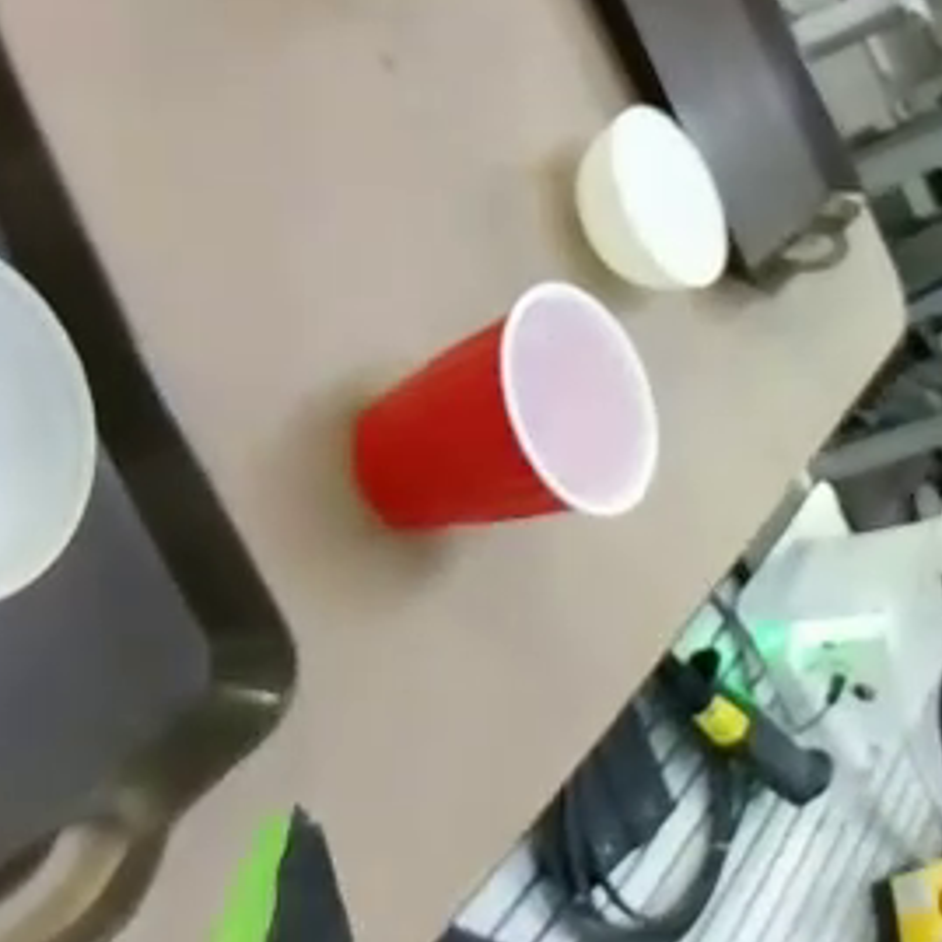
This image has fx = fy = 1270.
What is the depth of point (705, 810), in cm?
91.3
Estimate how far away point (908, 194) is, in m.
2.858
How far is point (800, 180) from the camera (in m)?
1.064
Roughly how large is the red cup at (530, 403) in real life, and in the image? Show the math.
Physical size ≈ 12.5 cm
Edge pixels: (362, 414), (648, 396)
Apparent size = √((648 − 362)² + (414 − 396)²) = 287 px
